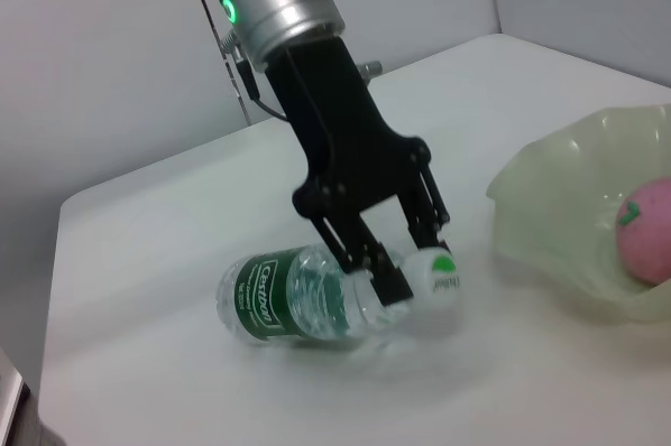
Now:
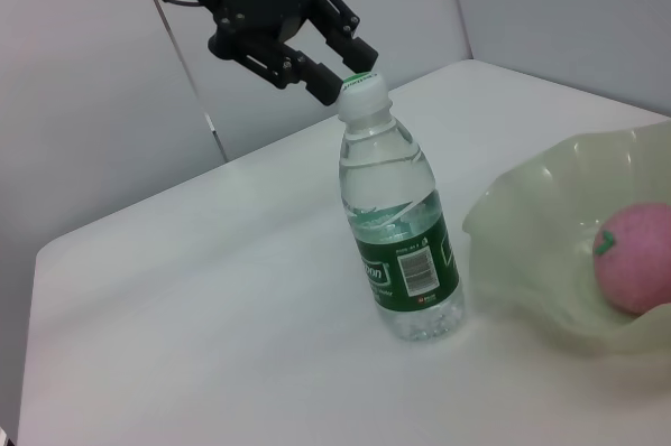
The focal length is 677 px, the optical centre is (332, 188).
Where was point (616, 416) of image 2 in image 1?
[631, 380]
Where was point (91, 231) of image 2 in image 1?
[115, 186]
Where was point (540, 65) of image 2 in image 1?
[568, 40]
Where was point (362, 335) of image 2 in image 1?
hidden
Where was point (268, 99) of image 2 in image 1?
hidden
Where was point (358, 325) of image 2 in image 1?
hidden
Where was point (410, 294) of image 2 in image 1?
hidden
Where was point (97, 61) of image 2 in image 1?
[126, 18]
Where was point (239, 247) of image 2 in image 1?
[262, 207]
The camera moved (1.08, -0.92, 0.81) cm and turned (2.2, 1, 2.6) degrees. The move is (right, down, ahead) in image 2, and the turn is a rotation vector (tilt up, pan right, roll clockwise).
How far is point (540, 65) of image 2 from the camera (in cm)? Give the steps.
Same point in image 1: (568, 40)
Lens distortion: small
Without the rotation = (568, 40) rotated by (-2.2, -1, -2.6) degrees = (547, 58)
Shift in x = 547 - 540 = 7 px, too small to triangulate
Estimated depth ≈ 76.6 cm
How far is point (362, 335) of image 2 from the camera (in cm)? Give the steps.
Same point in image 1: hidden, so can't triangulate
Estimated depth ≈ 47.8 cm
